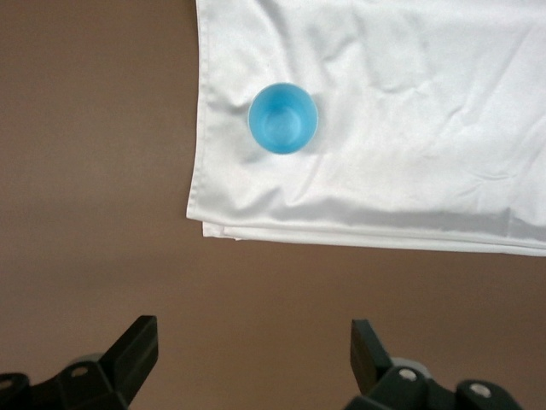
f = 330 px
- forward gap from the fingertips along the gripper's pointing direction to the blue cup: 28.5 cm.
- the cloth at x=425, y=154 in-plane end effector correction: Right: 21.0 cm, up: 11.0 cm.
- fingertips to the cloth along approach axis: 28.8 cm.
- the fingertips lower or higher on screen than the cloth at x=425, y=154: Lower.
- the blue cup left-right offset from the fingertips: Right: 2.0 cm.
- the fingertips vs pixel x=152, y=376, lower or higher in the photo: Higher.
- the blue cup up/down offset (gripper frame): Up: 16.1 cm.
